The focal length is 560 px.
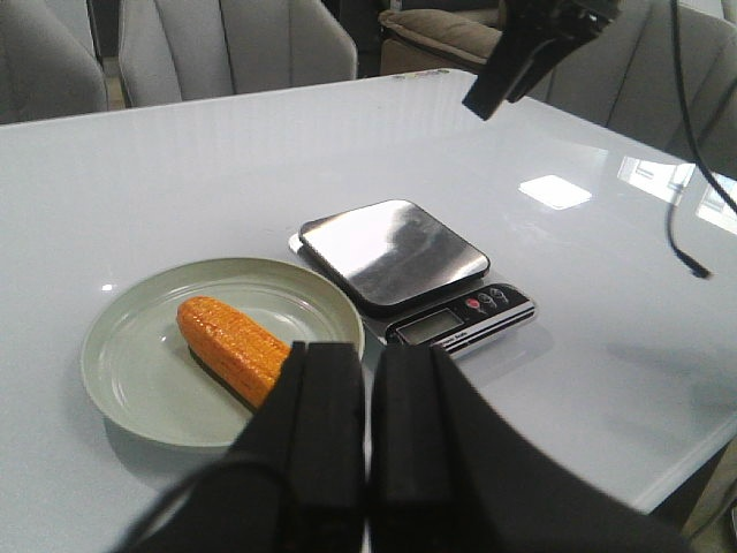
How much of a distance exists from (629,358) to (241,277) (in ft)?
1.110

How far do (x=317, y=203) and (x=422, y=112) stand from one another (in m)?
0.360

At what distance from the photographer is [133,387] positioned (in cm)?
39.4

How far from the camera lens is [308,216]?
627mm

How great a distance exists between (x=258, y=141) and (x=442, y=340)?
46.2 cm

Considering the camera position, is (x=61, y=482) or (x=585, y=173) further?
(x=585, y=173)

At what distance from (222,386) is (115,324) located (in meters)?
0.100

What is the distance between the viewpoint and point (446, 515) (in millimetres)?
75

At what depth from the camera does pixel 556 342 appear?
48.5 cm

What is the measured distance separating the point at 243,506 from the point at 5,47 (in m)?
1.117

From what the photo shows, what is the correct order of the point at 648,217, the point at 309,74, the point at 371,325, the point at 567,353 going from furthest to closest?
1. the point at 309,74
2. the point at 648,217
3. the point at 567,353
4. the point at 371,325

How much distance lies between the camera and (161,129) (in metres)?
0.792

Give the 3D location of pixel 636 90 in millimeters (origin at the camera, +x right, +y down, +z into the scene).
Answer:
(523, -314, 1115)

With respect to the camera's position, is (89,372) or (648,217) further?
(648,217)

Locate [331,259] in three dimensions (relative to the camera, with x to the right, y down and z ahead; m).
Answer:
(-0.033, 0.008, 0.491)

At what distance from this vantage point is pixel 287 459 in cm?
7.8

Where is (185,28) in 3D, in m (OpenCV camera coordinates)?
(-0.362, -0.440, 1.124)

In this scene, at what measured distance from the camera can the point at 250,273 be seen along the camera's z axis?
19.68 inches

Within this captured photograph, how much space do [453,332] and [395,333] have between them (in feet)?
0.153

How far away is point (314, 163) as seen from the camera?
29.26 inches

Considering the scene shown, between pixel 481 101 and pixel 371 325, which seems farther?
pixel 371 325

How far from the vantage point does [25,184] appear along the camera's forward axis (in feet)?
2.091

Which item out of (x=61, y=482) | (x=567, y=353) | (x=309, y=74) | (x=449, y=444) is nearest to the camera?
(x=449, y=444)
